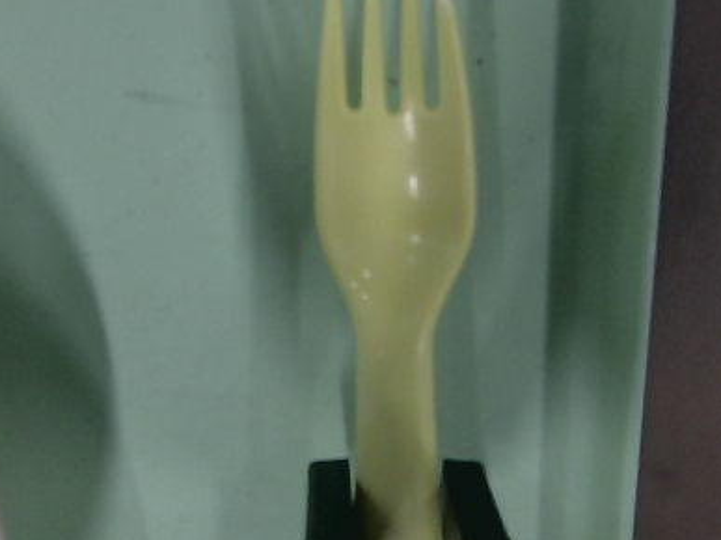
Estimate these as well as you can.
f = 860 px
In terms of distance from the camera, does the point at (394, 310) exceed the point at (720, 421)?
No.
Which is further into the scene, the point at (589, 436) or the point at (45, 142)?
The point at (589, 436).
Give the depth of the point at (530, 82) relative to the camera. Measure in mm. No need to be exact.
Roughly 148 mm.
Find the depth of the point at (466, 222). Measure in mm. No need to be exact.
Roughly 146 mm.
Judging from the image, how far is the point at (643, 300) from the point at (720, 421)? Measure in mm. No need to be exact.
Roughly 41 mm.
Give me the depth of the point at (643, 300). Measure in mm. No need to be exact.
Roughly 157 mm.
